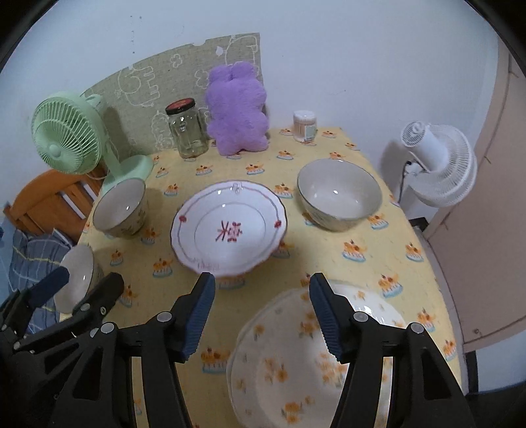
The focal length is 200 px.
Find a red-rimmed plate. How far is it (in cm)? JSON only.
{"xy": [230, 226], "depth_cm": 32.0}
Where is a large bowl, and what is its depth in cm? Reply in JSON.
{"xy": [119, 216], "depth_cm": 33.4}
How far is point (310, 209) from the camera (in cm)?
26.1
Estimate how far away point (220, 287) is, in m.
0.266
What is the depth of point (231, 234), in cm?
31.1
